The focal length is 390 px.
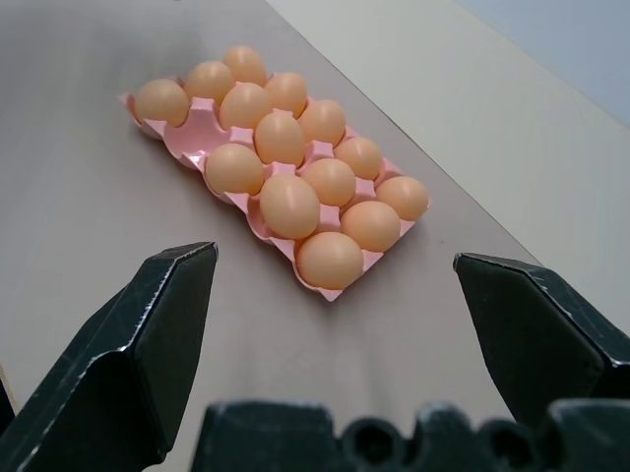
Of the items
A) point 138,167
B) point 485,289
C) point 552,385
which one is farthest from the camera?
point 138,167

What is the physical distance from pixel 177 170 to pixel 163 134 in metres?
0.034

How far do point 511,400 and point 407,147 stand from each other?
1.160ft

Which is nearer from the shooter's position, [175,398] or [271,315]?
[175,398]

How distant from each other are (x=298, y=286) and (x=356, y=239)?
0.170ft

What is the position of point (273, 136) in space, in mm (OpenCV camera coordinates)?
(-28, -74, 292)

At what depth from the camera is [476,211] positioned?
0.368 metres

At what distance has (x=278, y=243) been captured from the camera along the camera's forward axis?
25.1 cm

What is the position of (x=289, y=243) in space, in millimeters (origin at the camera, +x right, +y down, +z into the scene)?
(-13, 5, 252)

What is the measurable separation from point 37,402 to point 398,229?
0.811 ft

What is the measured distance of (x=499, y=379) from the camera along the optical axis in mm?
83

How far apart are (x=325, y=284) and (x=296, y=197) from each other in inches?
2.33

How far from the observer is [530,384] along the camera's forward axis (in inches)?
2.84

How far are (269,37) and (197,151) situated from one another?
244 millimetres

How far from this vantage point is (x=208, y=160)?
0.266 metres

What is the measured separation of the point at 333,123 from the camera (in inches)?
12.70

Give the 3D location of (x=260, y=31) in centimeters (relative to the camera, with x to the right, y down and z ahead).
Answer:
(-6.2, -24.9, 47.5)

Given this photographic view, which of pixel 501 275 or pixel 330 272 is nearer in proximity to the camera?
pixel 501 275

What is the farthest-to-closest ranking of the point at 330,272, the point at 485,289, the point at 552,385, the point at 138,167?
1. the point at 138,167
2. the point at 330,272
3. the point at 485,289
4. the point at 552,385

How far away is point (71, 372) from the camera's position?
5.3 cm

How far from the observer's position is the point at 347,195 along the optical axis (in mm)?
283

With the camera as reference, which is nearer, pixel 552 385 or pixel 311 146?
pixel 552 385

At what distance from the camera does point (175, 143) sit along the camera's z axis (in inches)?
11.61
